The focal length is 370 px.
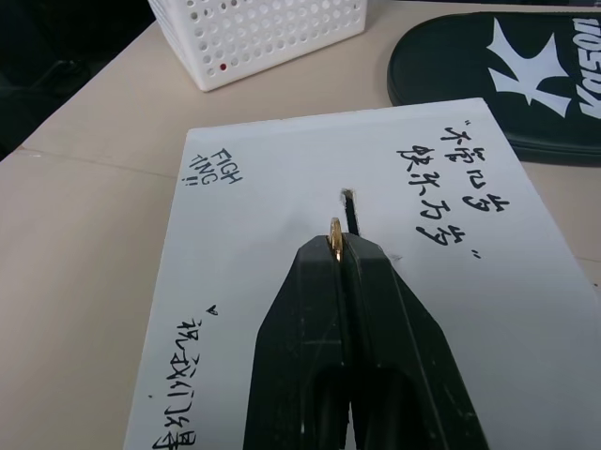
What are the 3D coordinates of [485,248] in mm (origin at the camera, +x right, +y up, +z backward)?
(54, -7, -109)

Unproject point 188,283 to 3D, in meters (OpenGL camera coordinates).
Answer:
(-0.033, -0.017, -0.111)

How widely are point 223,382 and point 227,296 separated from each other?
0.91 inches

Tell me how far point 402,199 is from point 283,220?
39 mm

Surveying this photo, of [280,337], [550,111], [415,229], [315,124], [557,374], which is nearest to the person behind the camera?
[280,337]

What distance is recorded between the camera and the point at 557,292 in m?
0.10

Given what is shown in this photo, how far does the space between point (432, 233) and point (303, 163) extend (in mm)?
52

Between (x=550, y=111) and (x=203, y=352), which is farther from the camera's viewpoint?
(x=550, y=111)

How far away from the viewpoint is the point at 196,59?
0.34 metres

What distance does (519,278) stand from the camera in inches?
4.02

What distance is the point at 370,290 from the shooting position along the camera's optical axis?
69 millimetres

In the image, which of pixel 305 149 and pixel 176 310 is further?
pixel 305 149

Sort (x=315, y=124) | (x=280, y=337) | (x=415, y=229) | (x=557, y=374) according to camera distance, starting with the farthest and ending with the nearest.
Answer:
1. (x=315, y=124)
2. (x=415, y=229)
3. (x=557, y=374)
4. (x=280, y=337)

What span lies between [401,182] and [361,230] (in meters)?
0.02

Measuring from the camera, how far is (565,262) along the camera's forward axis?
0.10 metres

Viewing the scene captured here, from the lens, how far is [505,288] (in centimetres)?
10.1

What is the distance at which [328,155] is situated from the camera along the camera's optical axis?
137 millimetres

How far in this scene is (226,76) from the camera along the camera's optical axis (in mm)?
357

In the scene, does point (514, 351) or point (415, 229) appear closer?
point (514, 351)

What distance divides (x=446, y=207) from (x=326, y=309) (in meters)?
0.07

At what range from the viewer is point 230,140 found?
0.494 feet

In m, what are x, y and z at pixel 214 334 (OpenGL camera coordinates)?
(-0.023, -0.029, -0.100)

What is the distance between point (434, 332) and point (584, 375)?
55 mm
